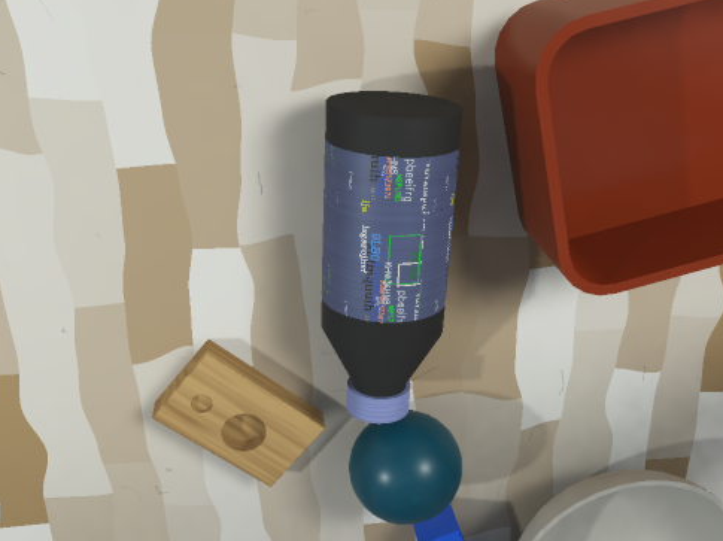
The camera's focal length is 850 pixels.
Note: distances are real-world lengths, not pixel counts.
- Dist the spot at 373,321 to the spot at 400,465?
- 7.9 cm
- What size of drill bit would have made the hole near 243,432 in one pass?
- 2.2 cm
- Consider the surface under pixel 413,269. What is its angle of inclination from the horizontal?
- 15 degrees
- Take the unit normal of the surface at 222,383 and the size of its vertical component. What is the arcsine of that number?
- 90 degrees
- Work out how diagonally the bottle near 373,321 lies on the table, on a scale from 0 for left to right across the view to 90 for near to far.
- 88 degrees
